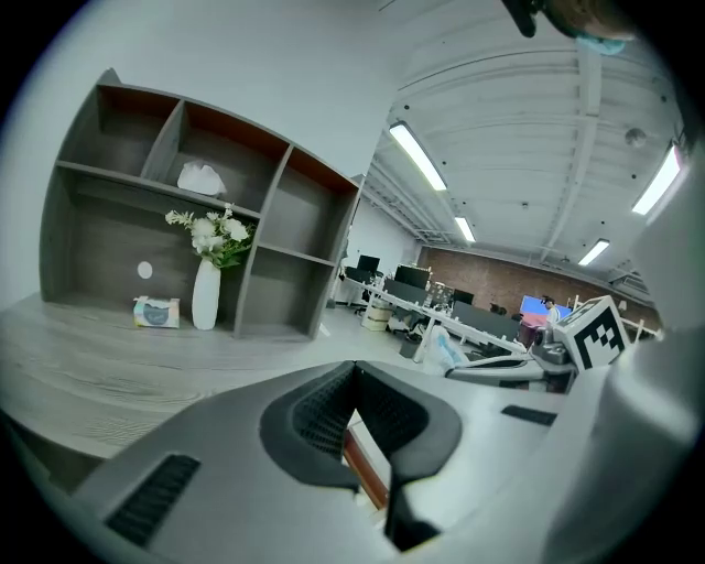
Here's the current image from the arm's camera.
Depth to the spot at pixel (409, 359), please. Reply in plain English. The spot at pixel (409, 359) appears at a camera distance of 2242 millimetres.
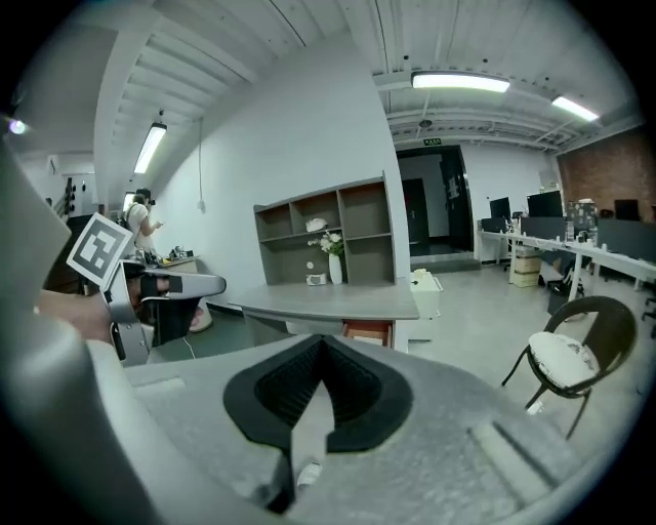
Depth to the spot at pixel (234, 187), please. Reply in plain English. The spot at pixel (234, 187) appears at a camera distance of 1202 millimetres.
